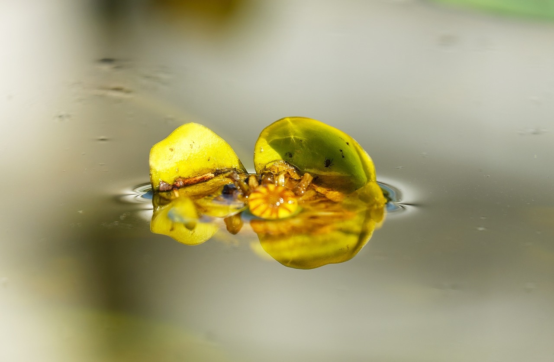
The floating plant debris near (x=272, y=200) appears at a camera distance of 6 inches.
The yellow petal near (x=190, y=155) sits 6 inches from the camera.
Of the two objects, the floating plant debris near (x=272, y=200) and the green-tinged petal near (x=314, y=152), the larger is the floating plant debris.
